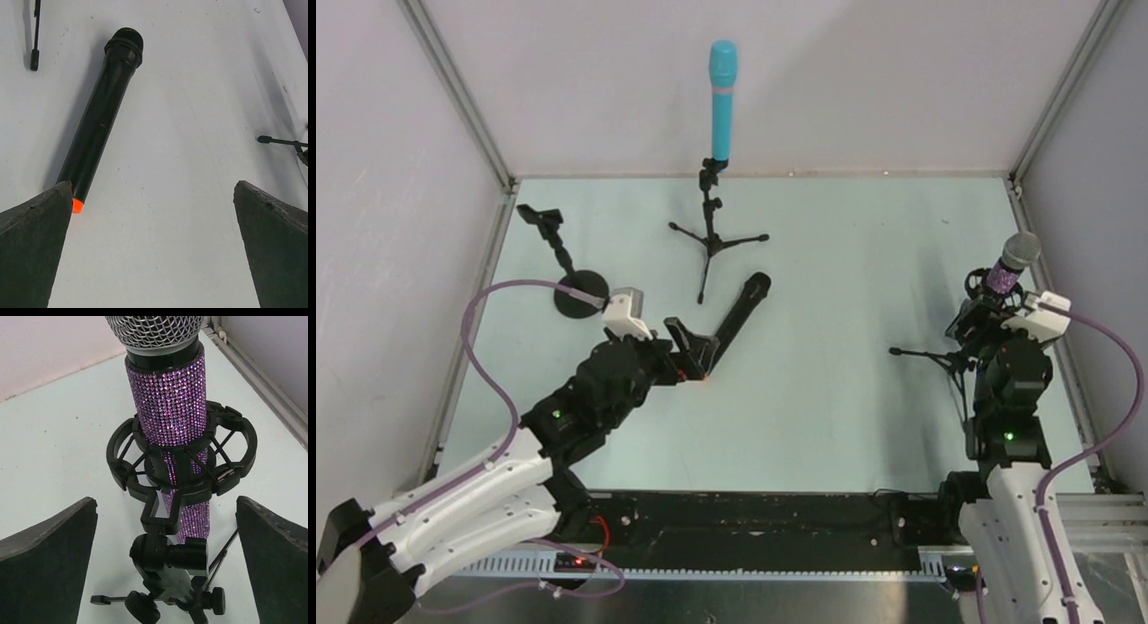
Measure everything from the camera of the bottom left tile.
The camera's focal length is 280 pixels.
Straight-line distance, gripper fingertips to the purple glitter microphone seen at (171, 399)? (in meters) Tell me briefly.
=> roughly 0.055 m
